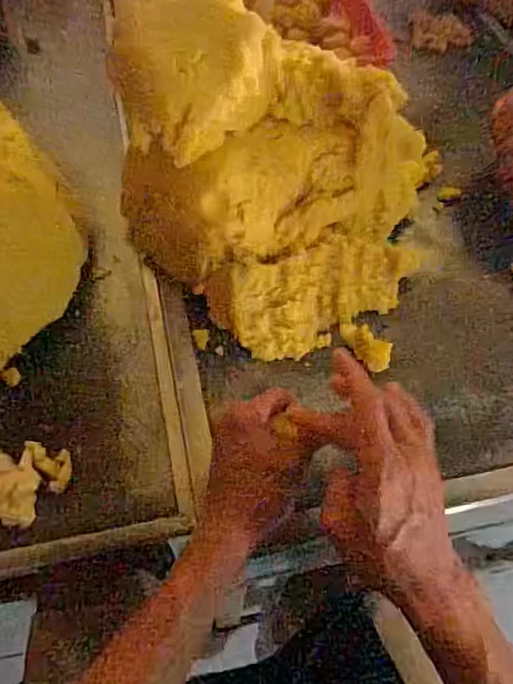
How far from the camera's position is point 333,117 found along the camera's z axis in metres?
0.521

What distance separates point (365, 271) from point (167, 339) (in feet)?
0.681

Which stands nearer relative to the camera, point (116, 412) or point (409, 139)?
point (116, 412)

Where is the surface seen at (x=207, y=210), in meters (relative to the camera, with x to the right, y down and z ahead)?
(-0.043, -0.118, 0.496)

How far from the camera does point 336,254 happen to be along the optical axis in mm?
544

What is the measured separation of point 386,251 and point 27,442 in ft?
1.248

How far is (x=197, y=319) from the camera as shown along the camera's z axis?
54.5 centimetres

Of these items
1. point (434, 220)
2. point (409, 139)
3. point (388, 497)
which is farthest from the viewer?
point (434, 220)

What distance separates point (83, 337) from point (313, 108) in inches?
12.08

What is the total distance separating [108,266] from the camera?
589 millimetres

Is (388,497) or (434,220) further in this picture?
(434,220)

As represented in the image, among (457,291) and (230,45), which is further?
(457,291)

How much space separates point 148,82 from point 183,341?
228 millimetres

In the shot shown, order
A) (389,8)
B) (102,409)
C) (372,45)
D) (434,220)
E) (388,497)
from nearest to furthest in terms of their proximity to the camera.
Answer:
(388,497), (102,409), (434,220), (372,45), (389,8)

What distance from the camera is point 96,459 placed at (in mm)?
470

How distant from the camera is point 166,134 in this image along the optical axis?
46.0 cm

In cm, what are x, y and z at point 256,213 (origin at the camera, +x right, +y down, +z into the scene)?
(0.0, -11.9, 51.3)

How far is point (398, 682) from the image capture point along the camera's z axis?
379mm

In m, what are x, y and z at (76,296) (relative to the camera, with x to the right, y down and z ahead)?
(-0.181, -0.046, 0.559)

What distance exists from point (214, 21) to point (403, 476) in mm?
381

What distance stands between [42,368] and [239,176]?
0.248 m

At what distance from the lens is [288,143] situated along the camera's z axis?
50.3 centimetres

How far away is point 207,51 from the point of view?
0.447 metres
